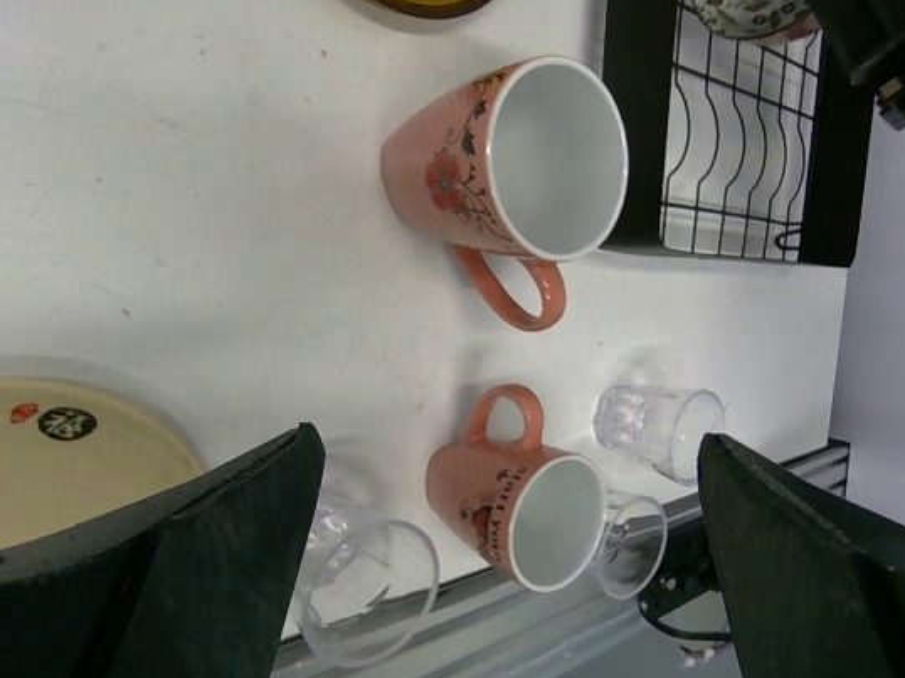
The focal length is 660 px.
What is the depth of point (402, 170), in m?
0.299
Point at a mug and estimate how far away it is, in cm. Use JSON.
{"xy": [512, 167], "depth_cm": 32.7}
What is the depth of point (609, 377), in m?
0.469
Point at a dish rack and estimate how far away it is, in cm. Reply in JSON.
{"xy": [747, 135], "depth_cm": 52.0}
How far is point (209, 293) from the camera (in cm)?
28.0
